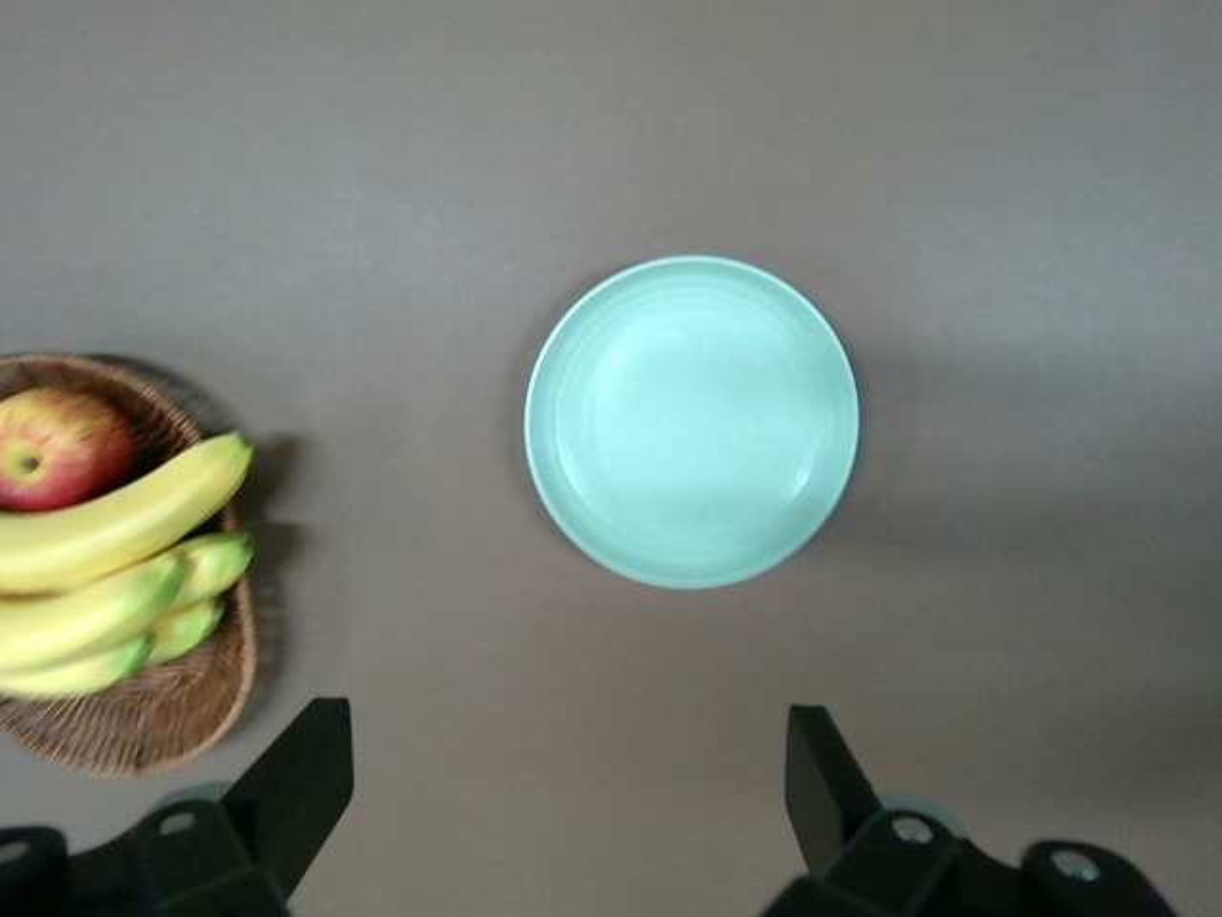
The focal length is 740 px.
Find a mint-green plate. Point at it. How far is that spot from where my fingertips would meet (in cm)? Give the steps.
Where the fingertips would meet: pixel (570, 746), depth ≈ 16.4 cm
Mint-green plate: pixel (694, 392), depth ≈ 45.6 cm
Forward = object depth - fingertip depth = 45.6 - 16.4 = 29.2 cm
Right of the fingertips ≈ 5.8 cm
Down from the fingertips ≈ -10.8 cm
Total distance = sqrt(forward^2 + right^2 + down^2) = sqrt(29.2^2 + 5.8^2 + (-10.8)^2) = 31.7 cm
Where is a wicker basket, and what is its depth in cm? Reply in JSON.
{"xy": [163, 715], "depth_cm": 49.9}
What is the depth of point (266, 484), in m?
0.479
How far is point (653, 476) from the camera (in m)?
0.467
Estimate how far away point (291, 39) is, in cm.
42.4
